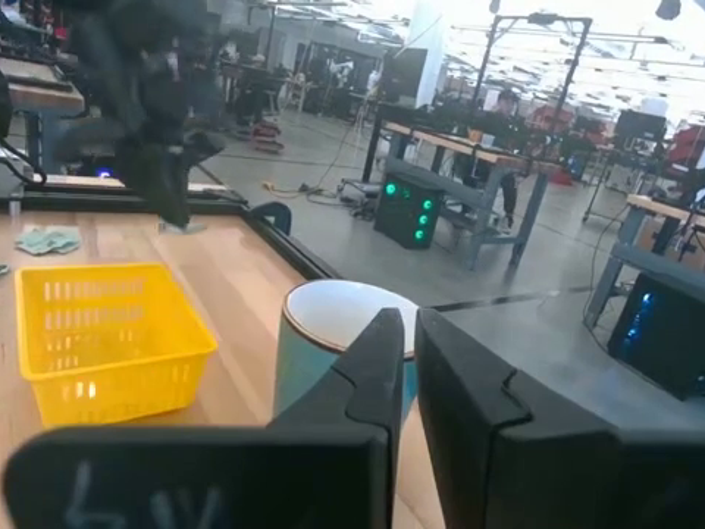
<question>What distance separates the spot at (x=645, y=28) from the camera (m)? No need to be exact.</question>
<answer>Around 3.82 m.</answer>
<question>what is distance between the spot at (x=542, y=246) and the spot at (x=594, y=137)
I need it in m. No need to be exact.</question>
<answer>Roughly 1.00 m in a straight line.</answer>
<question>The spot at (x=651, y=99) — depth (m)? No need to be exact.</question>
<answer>Depth: 3.97 m.</answer>
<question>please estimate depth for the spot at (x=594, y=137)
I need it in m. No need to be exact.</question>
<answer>The depth is 3.88 m.</answer>
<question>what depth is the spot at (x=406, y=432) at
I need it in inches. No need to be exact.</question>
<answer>The spot at (x=406, y=432) sits about 15 in away.</answer>
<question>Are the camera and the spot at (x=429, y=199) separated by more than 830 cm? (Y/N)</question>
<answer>N</answer>
